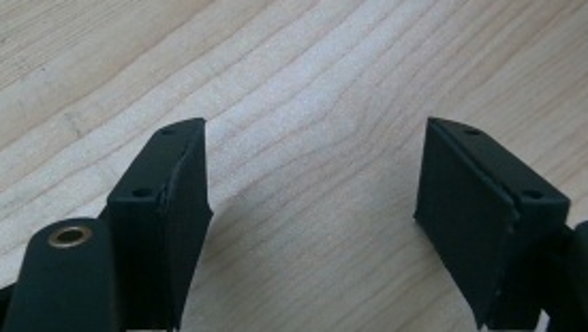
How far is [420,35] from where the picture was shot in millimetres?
131

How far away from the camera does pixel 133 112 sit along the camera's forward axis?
0.412 feet

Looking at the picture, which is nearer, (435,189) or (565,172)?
(435,189)

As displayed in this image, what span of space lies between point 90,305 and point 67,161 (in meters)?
0.075

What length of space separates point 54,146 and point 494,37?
0.408ft

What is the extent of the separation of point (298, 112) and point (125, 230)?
0.063 m

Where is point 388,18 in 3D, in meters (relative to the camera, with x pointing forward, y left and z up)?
(0.134, -0.027, 0.043)

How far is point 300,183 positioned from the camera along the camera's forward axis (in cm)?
11.5

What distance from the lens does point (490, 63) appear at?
126 mm

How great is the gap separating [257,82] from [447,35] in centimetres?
5.5

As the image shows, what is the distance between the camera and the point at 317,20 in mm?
135

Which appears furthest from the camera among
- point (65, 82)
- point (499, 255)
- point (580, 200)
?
point (65, 82)

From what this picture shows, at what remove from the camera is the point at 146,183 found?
74mm

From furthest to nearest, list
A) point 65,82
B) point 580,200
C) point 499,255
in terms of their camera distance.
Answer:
point 65,82 → point 580,200 → point 499,255

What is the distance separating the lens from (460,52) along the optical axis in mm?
128

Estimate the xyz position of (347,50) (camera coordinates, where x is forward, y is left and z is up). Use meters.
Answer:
(0.130, -0.015, 0.033)

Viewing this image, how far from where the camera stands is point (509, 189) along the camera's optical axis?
7.0 cm

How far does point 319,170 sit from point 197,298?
0.137ft

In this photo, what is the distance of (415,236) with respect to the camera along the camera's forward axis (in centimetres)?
10.8

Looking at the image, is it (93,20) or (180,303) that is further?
(93,20)

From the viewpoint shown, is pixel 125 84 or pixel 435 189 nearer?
pixel 435 189

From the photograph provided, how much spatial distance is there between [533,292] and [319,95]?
0.232ft

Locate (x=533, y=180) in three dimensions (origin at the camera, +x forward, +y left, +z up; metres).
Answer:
(0.073, -0.037, -0.002)
